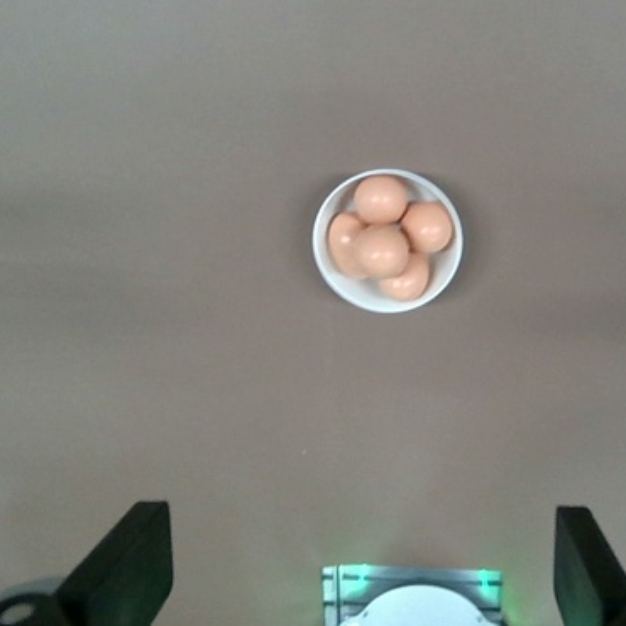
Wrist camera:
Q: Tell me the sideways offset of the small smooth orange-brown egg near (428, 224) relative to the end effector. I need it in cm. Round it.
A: Right: 3 cm.
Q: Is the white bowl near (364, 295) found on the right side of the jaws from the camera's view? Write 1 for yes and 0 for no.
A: 0
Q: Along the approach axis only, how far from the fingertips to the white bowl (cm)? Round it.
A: Roughly 39 cm.
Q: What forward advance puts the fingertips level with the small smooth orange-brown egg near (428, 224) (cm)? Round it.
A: Roughly 36 cm.
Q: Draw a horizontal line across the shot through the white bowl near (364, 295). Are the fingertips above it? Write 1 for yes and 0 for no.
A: 0.
